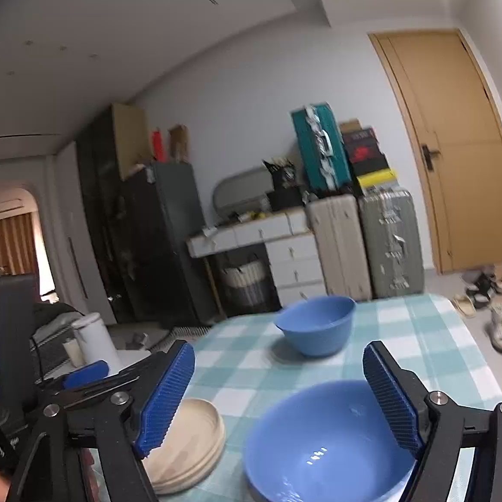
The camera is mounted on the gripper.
Estimate the blue bowl at [327, 329]'s real width, not how big it looks in the image.
a. 127 mm
b. 39 mm
c. 71 mm
d. 22 mm
Answer: a
